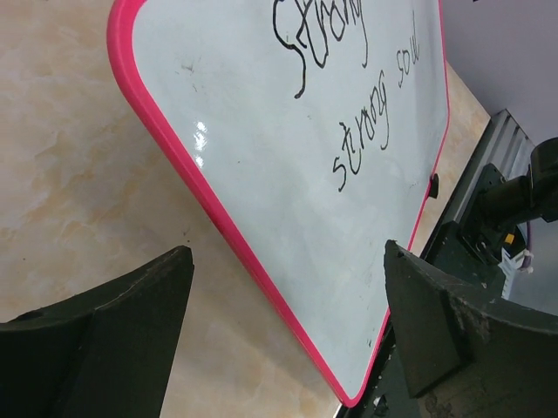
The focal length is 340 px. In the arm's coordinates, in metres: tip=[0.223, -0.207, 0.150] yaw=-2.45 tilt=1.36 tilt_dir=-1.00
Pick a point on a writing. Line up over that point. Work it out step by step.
Writing: pixel (330, 17)
Where the gripper would land: (271, 261)
Offset right in the image ≈ 0.014 m
Offset up in the image ≈ 0.133 m
Image right, in the arm's axes = (cos(yaw), sin(yaw)) = (cos(-2.45), sin(-2.45)) = (-0.770, -0.638)
Image up, in the arm's axes = (-sin(yaw), cos(yaw)) = (0.638, -0.770)
Move = offset right × image right + offset up × image up = 0.014 × (-0.770, -0.638) + 0.133 × (0.638, -0.770) = (0.074, -0.111) m
Goal = tip + move = (0.223, -0.207) + (0.074, -0.111) = (0.297, -0.318) m
Distance to move = √(0.074² + (-0.111)²) = 0.133 m
Lined up before the move (within 0.02 m)? 0.133 ≥ 0.02, so no
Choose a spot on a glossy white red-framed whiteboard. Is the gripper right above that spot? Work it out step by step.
Glossy white red-framed whiteboard: pixel (297, 112)
Where the gripper would land: (271, 261)
Offset right in the image ≈ 0.001 m
Offset up in the image ≈ 0.070 m
Image right, in the arm's axes = (cos(yaw), sin(yaw)) = (cos(-2.45), sin(-2.45)) = (-0.770, -0.638)
Image up, in the arm's axes = (-sin(yaw), cos(yaw)) = (0.638, -0.770)
Move = offset right × image right + offset up × image up = 0.001 × (-0.770, -0.638) + 0.070 × (0.638, -0.770) = (0.044, -0.055) m
Goal = tip + move = (0.223, -0.207) + (0.044, -0.055) = (0.267, -0.262) m
Distance to move = √(0.044² + (-0.055)²) = 0.070 m
Lined up (within 0.02 m)? 0.070 ≥ 0.02, so no
